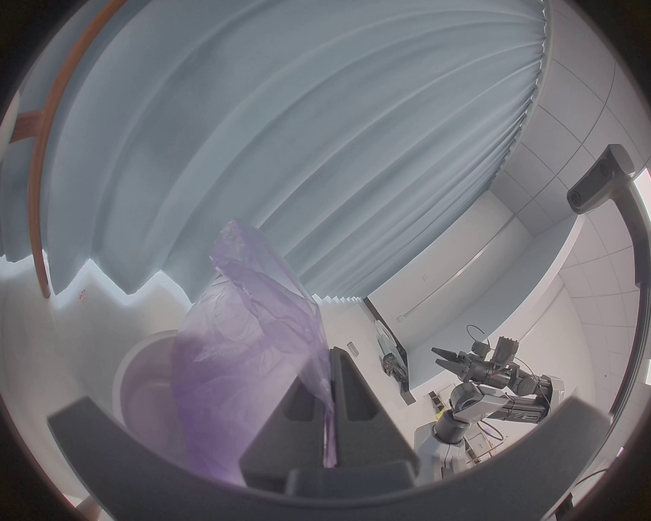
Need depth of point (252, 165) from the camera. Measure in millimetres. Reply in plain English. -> Point (252, 165) has a depth from the camera of 328 mm.
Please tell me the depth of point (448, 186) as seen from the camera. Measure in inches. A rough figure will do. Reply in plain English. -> Point (448, 186) lies at roughly 39 in from the camera.
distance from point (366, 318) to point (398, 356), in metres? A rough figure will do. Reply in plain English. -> As the crow flies, point (366, 318) to point (398, 356) is 0.56 m.
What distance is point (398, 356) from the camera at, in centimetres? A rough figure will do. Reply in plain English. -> The distance between the lens and point (398, 356) is 172 cm.
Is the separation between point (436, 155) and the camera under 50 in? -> yes
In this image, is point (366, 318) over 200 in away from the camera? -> no
